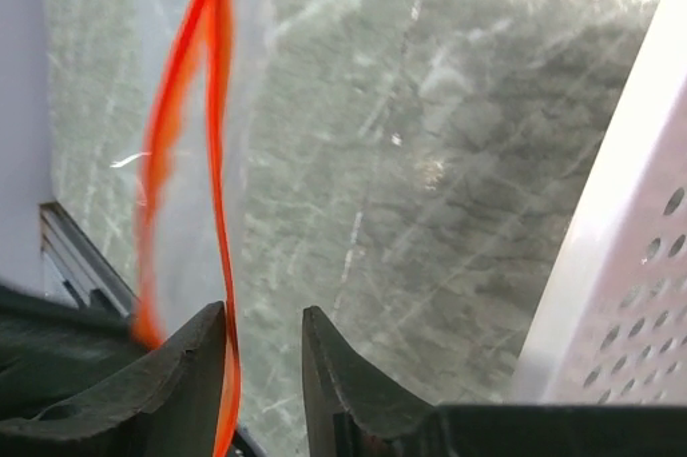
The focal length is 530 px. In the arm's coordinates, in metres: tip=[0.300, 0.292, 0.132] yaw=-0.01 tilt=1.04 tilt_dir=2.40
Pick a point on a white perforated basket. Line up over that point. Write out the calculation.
White perforated basket: pixel (612, 334)
Going straight down, the gripper lands at: (491, 251)
Error right in the image ≈ 0.071 m
Error up in the image ≈ 0.005 m (measured in the arm's xy plane; from this camera angle, the point appears below the landing spot)
Image right, in the arm's axes = (cos(yaw), sin(yaw)) = (cos(-0.01), sin(-0.01)) = (1.000, -0.010)
Image up, in the arm's axes = (-sin(yaw), cos(yaw)) = (0.010, 1.000)
Move = error right · image right + error up · image up = 0.071 · (1.000, -0.010) + 0.005 · (0.010, 1.000) = (0.071, 0.004) m
Target = tip + move = (0.300, 0.292) + (0.071, 0.004) = (0.371, 0.296) m
Length of the move = √(0.071² + 0.004²) = 0.071 m
Lined up before moving (within 0.02 m)? 0.071 ≥ 0.02, so no
